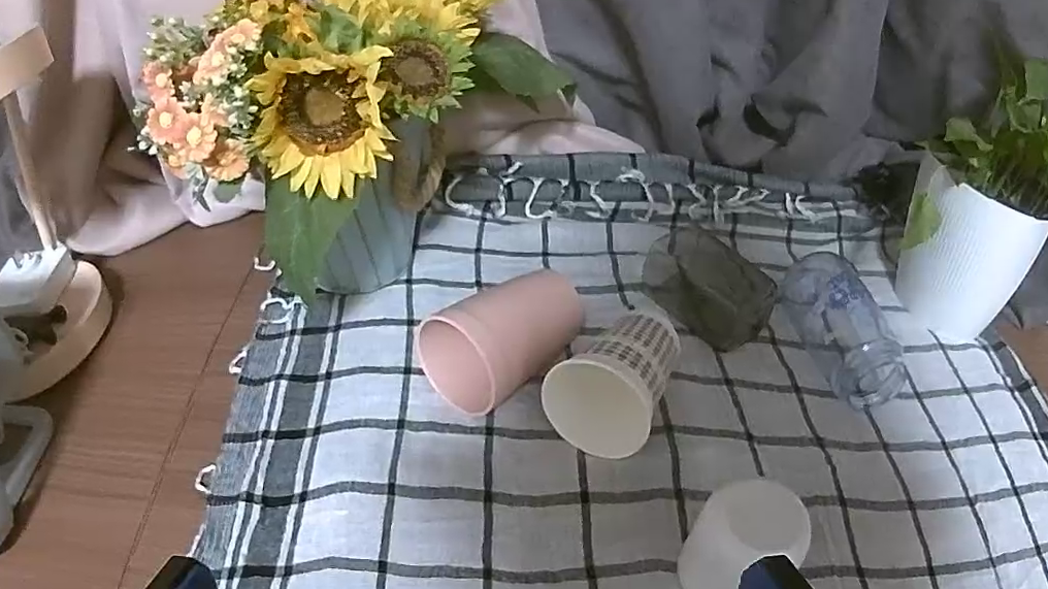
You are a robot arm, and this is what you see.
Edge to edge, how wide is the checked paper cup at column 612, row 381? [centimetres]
Probably around 6.7 cm.
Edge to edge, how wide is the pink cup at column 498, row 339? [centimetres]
Probably around 6.7 cm.
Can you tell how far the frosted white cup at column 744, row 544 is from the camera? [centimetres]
About 28.9 cm.
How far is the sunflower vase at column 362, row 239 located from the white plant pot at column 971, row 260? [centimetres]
Roughly 51.5 cm.
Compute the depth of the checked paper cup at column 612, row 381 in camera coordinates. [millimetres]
369 mm or so.
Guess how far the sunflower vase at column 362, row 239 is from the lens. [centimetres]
The depth is 48.8 cm.
